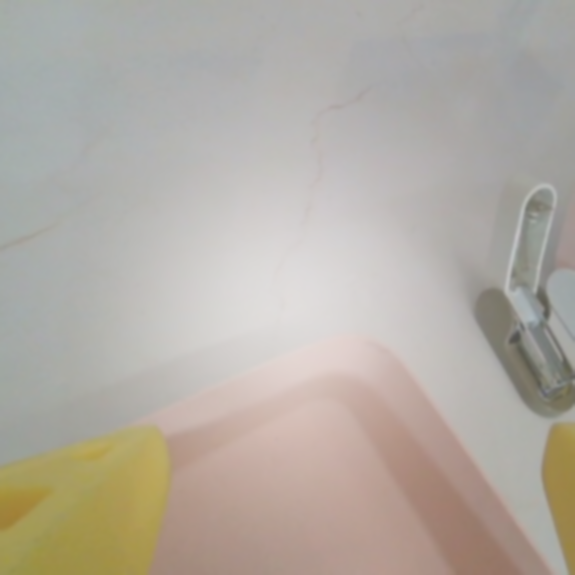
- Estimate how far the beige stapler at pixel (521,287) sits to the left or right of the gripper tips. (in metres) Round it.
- right 0.08 metres
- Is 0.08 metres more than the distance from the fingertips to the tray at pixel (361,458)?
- no
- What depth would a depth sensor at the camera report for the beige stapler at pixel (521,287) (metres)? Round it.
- approx. 0.25 metres
